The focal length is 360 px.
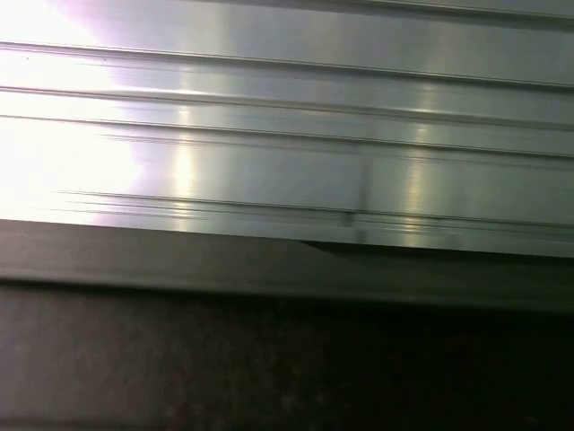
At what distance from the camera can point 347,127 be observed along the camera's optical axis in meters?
0.205

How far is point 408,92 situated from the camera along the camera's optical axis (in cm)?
20.1

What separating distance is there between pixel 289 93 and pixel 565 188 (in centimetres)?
17.7

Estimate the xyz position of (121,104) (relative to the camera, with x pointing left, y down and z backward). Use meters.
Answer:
(0.093, -0.066, -0.201)

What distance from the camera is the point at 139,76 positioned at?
199 millimetres

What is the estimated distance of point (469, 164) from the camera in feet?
0.703

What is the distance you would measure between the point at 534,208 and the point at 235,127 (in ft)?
0.619

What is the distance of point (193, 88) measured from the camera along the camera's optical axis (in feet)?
0.656

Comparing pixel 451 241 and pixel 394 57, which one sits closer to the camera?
pixel 394 57

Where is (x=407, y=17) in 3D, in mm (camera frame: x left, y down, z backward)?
(-69, -114, -198)

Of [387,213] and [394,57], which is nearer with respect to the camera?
[394,57]

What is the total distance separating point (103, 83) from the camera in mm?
200

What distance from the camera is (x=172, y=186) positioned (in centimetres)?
21.0

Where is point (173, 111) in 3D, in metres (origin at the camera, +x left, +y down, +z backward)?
(0.064, -0.062, -0.202)

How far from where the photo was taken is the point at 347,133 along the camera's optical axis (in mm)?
207

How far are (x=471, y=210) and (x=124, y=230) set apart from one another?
0.216 m

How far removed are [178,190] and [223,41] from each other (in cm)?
8.8

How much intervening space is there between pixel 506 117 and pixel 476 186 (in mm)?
42

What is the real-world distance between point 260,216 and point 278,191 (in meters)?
0.019

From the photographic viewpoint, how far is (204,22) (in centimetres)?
19.7

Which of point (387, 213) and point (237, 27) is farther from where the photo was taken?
point (387, 213)
